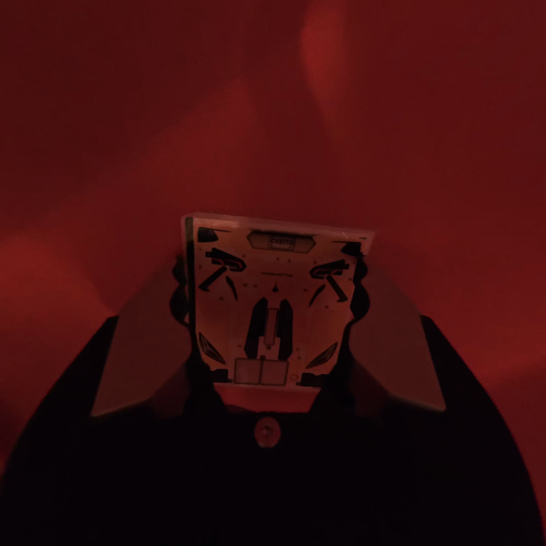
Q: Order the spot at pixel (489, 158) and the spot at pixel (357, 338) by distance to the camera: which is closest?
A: the spot at pixel (357, 338)
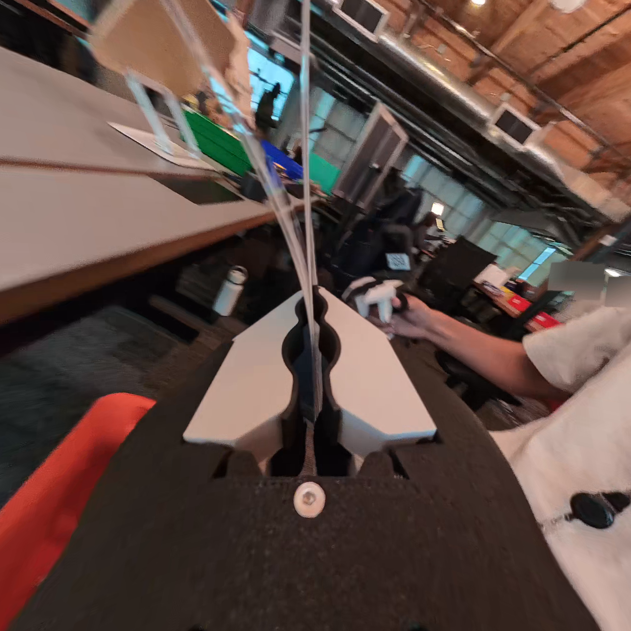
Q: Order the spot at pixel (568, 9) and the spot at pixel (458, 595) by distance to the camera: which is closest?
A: the spot at pixel (458, 595)
